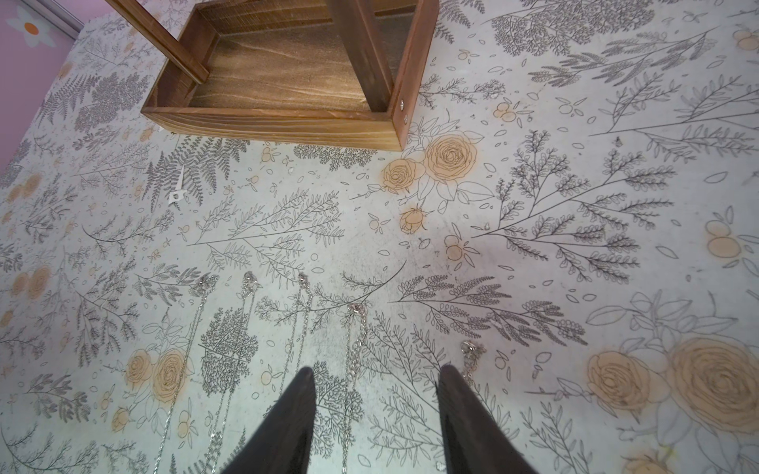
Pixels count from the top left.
Q1. Alignment to the small white tag @ (177,193), two components please: lateral and vertical. A rough figure will do. Write numbers in words.
A1. Left twenty-one centimetres; up zero centimetres.

Q2. Alignment to the stand @ (287,118), two components please: lateral and vertical. A rough figure will do. Write numbers in words.
A2. Left seven centimetres; up seven centimetres.

Q3. What is the projected distance from the fingertips to the small white tag @ (177,193) along the approach direction? A rough figure will do. Write numbers in words.
A3. Twenty centimetres.

Q4. What's the approach-axis offset to the stand @ (287,118) from the fingertips? A rough figure will do. Write numbers in words.
A4. Seventeen centimetres.

